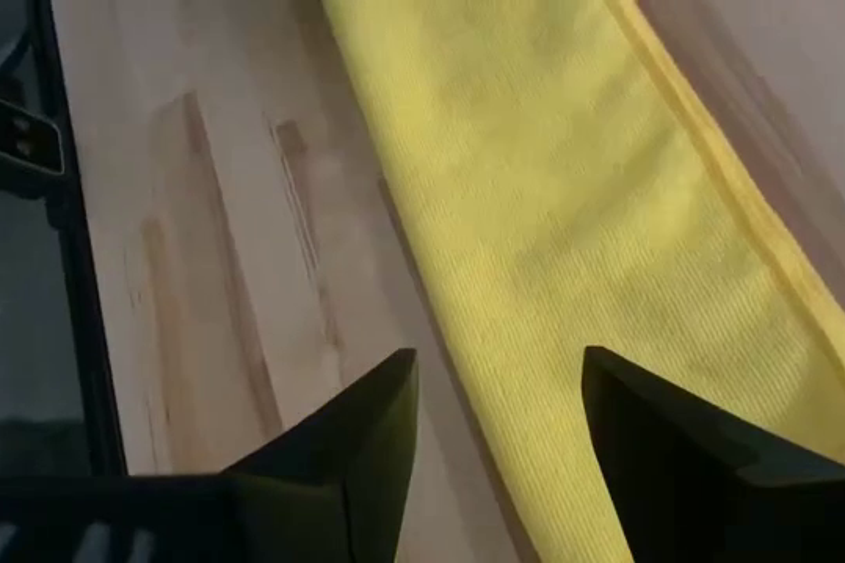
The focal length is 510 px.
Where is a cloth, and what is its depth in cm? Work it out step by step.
Position in the image: (599, 236)
Edges: (432, 303), (745, 173)
Size in pixels = √((745 − 432)² + (303 − 173)²) = 339 px
True size ≈ 14.3 cm
Depth = focal length × true size / size in pixels = 510 × 14.3 / 339 = 21.5 cm
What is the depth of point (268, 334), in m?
0.266
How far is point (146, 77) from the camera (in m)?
0.334
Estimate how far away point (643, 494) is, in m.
0.079
